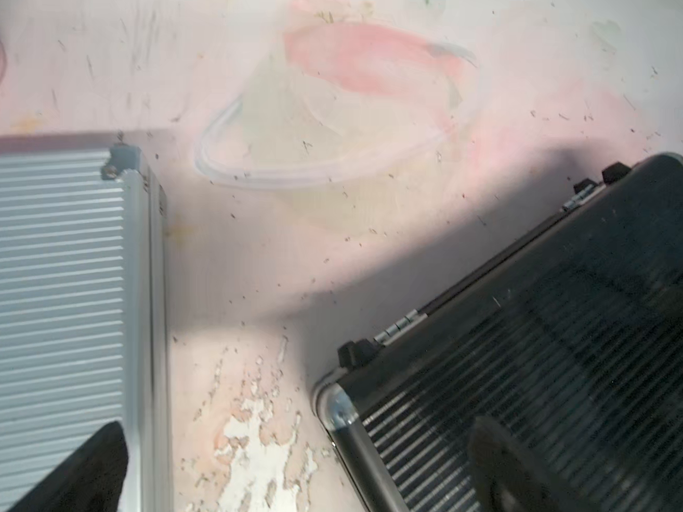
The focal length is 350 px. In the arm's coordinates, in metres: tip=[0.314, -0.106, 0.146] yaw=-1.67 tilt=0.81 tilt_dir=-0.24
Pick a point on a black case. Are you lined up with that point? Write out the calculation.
Black case: pixel (619, 344)
Spot straight below the gripper: (270, 372)
Gap right in the image ≈ 0.193 m
Gap up in the image ≈ 0.015 m
Image right, in the arm's axes = (cos(yaw), sin(yaw)) = (cos(-1.67), sin(-1.67)) = (-0.099, -0.995)
Image up, in the arm's axes = (-sin(yaw), cos(yaw)) = (0.995, -0.099)
Move = gap right · image right + gap up · image up = 0.193 · (-0.099, -0.995) + 0.015 · (0.995, -0.099) = (-0.004, -0.194) m
Goal = tip + move = (0.314, -0.106) + (-0.004, -0.194) = (0.310, -0.300) m
Length of the move = √((-0.004)² + (-0.194)²) = 0.194 m
Lined up (within 0.02 m)? 0.194 ≥ 0.02, so no
